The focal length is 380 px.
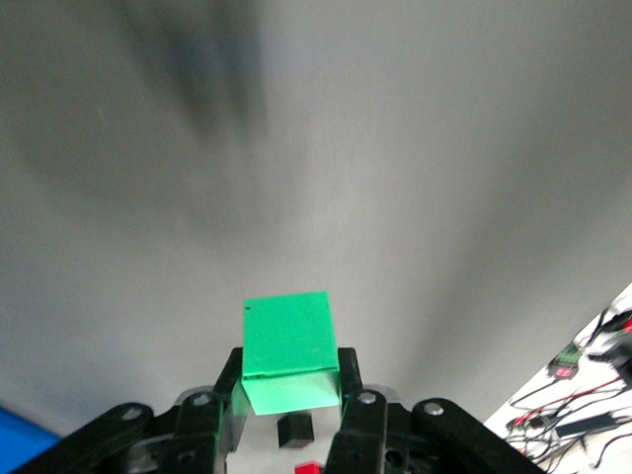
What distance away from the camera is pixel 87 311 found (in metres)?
0.282

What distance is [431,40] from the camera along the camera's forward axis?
0.176 meters

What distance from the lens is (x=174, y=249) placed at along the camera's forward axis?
0.250m

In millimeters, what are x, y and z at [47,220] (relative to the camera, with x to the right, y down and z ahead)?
(-155, -12, 217)

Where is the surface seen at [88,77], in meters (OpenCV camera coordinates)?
(-0.101, -0.071, 0.165)

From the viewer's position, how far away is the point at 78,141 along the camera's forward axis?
0.186 m

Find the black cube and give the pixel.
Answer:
(294, 430)

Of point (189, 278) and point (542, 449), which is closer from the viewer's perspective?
point (189, 278)

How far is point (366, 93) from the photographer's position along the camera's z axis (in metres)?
0.190

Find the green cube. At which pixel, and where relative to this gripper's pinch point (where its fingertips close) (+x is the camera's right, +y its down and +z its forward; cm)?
[288, 350], offset (0.0, -2.4, -2.8)

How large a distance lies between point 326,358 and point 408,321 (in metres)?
0.248

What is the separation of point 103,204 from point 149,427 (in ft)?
0.488

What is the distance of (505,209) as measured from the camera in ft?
0.885

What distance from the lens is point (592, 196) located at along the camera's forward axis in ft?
0.895

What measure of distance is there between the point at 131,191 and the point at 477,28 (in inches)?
7.64

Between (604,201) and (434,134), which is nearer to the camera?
(434,134)

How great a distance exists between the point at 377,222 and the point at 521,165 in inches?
3.84

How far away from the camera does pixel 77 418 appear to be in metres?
0.413

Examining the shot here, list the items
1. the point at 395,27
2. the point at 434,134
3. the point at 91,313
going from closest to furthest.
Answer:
the point at 395,27 < the point at 434,134 < the point at 91,313
